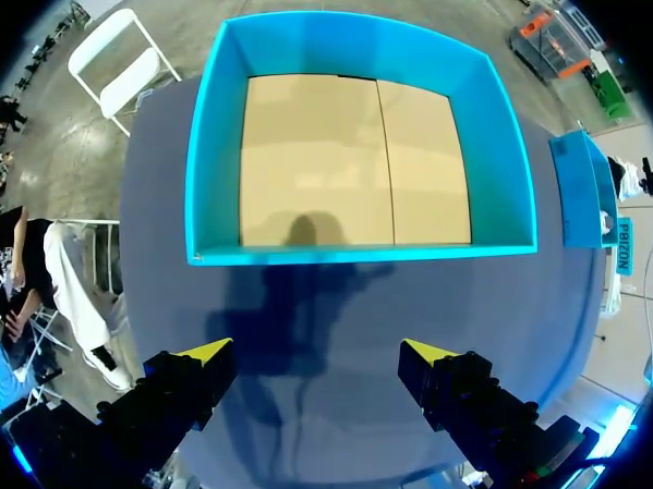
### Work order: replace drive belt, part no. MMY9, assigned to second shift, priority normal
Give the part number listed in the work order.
MMY9

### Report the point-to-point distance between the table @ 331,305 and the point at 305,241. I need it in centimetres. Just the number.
9.6

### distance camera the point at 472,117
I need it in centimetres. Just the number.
28.0

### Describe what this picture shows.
Two black gripper arms with yellow tips reach over a table with a dark cloth, where a blue open-topped box with a tan bottom sits, while a seated person and white folding chairs are visible to the left.

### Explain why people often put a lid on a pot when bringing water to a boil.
A lid traps heat and steam, so the water boils faster and uses less energy.

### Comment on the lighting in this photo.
The scene is brightly lit, with a distinct dark shadow falling across the table and into the box.

